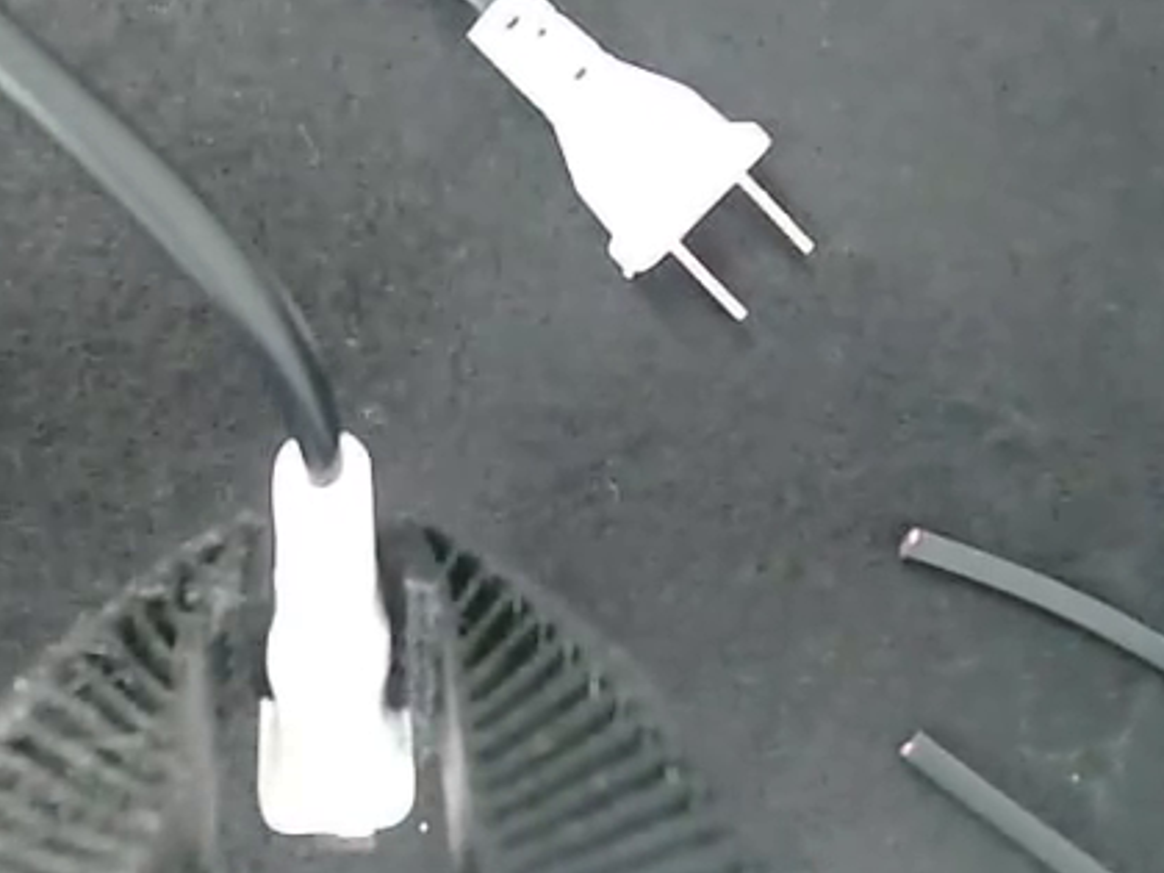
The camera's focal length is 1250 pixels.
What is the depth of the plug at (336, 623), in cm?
11.5
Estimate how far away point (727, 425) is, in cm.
17.1
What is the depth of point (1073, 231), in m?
0.169
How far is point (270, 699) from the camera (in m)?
0.119
